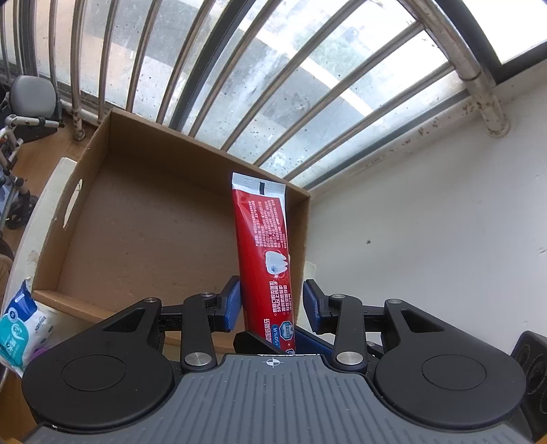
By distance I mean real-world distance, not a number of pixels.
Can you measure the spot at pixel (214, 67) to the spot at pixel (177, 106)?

19.3 centimetres

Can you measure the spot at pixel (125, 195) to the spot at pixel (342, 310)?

44.0 centimetres

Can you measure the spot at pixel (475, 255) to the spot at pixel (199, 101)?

82.8 centimetres

